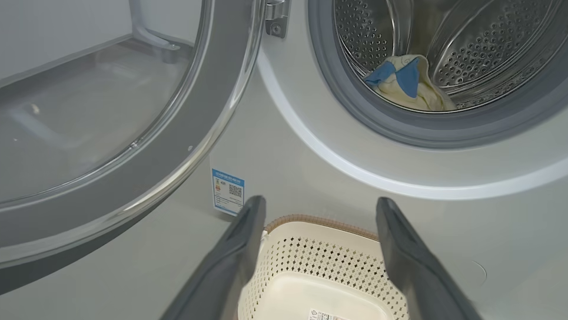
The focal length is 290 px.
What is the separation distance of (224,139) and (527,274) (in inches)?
21.06

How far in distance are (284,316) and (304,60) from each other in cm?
40.1

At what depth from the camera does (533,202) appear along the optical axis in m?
0.336

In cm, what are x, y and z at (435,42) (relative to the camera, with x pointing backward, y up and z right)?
(-59.7, 25.9, 33.2)

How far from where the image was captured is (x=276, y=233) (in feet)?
1.521

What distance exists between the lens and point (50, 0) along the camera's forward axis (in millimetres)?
162

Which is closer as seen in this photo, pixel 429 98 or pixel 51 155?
pixel 51 155

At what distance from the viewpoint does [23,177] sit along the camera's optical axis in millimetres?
197

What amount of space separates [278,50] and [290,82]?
0.045 metres

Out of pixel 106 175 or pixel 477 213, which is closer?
pixel 106 175

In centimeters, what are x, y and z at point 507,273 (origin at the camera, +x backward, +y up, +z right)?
(-42.2, -18.6, 36.3)

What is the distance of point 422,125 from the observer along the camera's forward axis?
1.208 ft

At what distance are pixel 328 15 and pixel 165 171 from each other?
0.793ft

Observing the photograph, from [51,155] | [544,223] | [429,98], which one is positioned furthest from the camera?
[429,98]

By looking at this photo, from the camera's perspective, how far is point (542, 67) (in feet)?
0.969

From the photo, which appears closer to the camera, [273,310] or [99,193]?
[99,193]

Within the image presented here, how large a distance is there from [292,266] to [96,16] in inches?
18.29

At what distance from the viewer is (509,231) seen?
1.231 ft

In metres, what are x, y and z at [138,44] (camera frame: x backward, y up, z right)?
(-0.220, 0.083, -0.104)

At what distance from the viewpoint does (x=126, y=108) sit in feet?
0.782

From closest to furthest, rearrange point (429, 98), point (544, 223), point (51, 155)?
point (51, 155)
point (544, 223)
point (429, 98)

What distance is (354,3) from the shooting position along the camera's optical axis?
575mm

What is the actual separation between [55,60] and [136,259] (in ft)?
1.479
